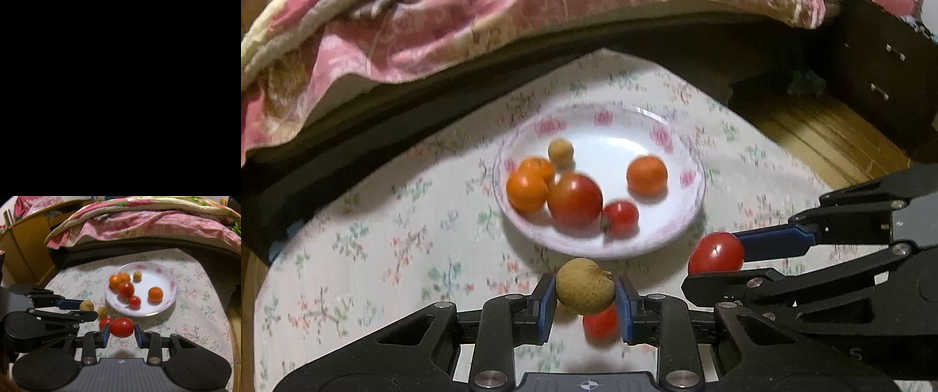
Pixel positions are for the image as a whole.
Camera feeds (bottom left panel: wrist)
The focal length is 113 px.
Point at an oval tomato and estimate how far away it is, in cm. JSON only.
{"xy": [121, 327], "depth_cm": 13.5}
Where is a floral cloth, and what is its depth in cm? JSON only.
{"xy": [196, 316], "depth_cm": 22.0}
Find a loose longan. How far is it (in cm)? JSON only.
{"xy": [102, 312], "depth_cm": 25.4}
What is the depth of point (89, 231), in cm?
32.1
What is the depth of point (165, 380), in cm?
4.0
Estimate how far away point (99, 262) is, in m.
0.41
